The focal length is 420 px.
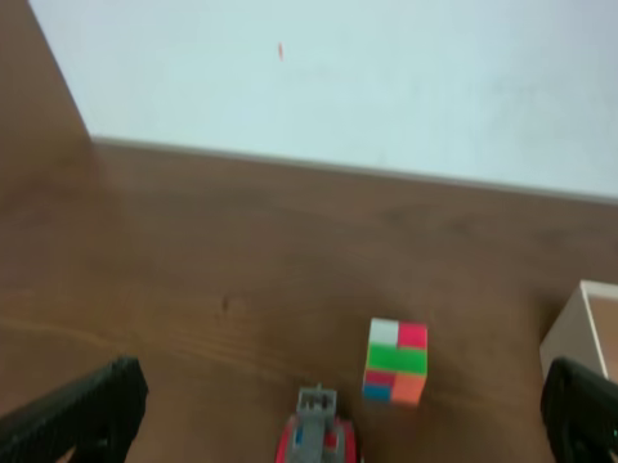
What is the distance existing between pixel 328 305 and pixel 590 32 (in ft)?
1.34

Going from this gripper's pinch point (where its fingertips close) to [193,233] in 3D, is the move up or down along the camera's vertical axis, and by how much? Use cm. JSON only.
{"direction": "up", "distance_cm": 3.1}

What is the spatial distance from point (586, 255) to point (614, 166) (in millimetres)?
144

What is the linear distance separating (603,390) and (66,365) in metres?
0.45

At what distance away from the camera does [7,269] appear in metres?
0.51

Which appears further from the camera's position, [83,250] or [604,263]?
[83,250]

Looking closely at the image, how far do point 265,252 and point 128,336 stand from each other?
172 mm

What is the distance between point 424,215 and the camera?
1.788ft

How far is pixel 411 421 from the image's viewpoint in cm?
35.0

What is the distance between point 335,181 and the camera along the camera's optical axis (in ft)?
1.99

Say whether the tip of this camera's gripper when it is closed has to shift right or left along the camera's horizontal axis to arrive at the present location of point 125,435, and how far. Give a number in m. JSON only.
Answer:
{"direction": "left", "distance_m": 0.044}

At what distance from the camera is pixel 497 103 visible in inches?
19.97

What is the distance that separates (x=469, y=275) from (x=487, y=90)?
0.754ft

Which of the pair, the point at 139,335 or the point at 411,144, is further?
the point at 411,144

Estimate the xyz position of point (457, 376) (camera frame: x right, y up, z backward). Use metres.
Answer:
(0.138, -0.134, -0.378)

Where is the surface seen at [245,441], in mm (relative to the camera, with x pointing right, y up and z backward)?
(-52, -174, -348)

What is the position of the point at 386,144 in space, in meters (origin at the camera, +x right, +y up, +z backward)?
(0.111, 0.123, -0.589)

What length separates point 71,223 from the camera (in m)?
0.57

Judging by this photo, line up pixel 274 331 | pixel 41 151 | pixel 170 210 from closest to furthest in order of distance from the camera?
pixel 274 331, pixel 170 210, pixel 41 151

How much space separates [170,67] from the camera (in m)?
0.60

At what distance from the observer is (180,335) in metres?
0.43

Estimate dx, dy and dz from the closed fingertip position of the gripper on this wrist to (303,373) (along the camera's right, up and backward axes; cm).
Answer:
(-1.0, -9.9, -29.5)

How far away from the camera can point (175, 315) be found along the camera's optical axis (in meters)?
0.45

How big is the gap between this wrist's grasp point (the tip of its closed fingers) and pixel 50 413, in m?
0.05

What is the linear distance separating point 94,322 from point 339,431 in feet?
0.97

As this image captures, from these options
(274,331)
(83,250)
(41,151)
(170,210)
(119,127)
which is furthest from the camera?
(119,127)

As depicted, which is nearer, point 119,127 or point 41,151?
point 41,151
